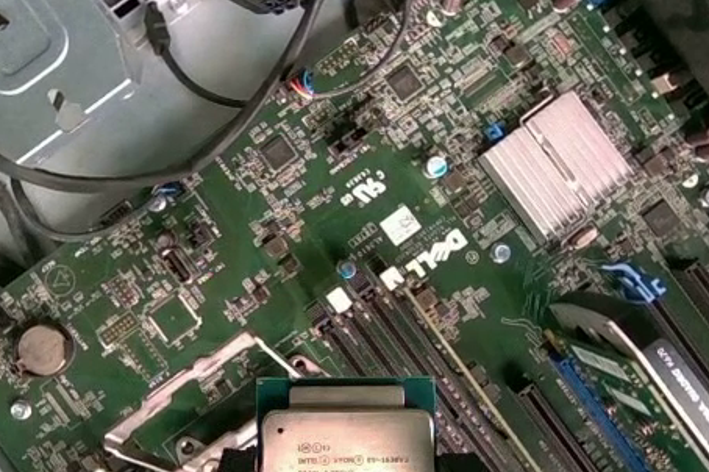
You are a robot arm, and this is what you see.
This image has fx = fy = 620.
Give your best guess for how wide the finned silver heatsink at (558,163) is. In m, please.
0.046

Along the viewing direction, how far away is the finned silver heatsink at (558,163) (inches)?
9.5

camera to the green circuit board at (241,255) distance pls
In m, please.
0.249

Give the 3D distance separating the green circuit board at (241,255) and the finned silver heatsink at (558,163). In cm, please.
13.0

